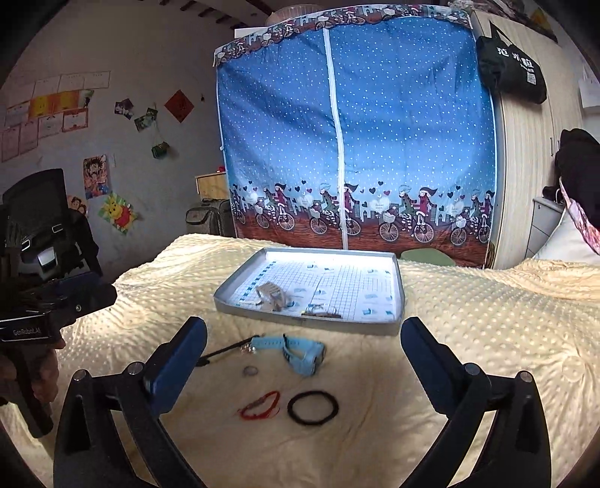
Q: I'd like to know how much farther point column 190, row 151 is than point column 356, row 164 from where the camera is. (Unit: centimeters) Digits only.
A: 133.3
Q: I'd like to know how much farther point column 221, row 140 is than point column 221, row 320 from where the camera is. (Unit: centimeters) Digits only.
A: 91.1
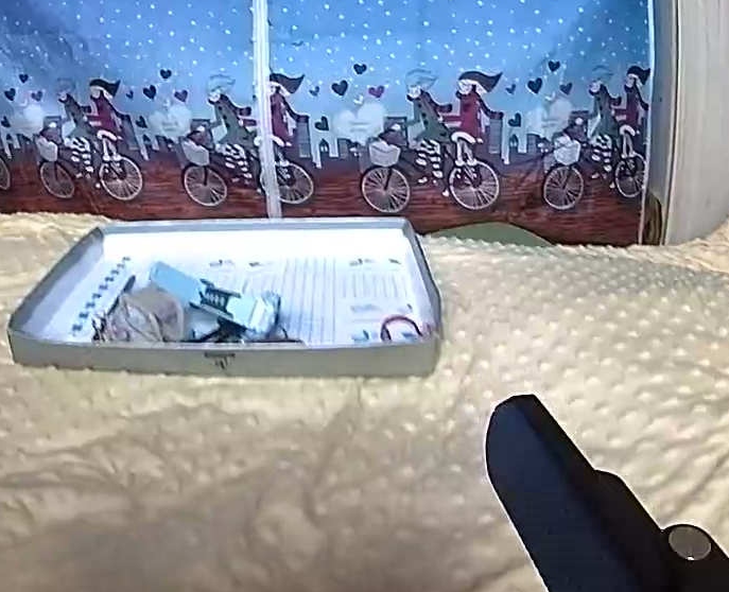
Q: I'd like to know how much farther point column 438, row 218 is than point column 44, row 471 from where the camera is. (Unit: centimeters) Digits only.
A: 91.5
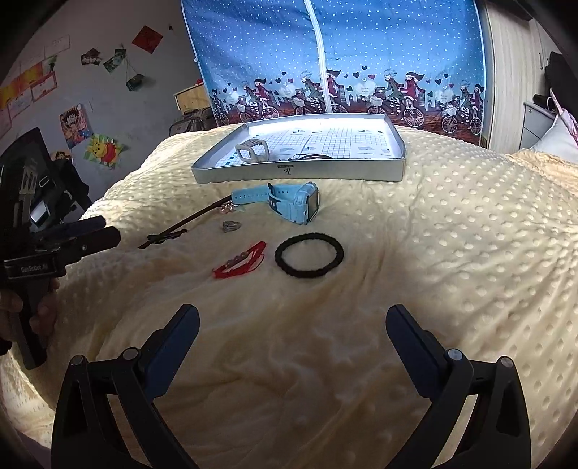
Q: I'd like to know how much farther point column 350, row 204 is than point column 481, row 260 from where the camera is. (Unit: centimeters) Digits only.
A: 11.1
